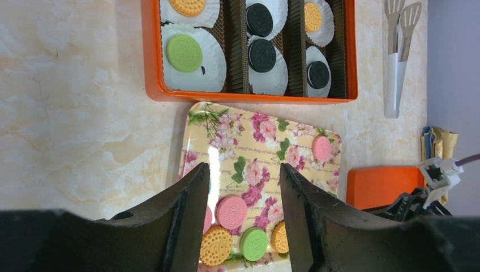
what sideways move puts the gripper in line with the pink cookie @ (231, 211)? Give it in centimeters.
Left: 1.6 centimetres.
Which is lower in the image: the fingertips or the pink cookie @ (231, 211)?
The pink cookie @ (231, 211).
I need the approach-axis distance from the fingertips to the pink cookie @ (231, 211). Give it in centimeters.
5.2 centimetres.
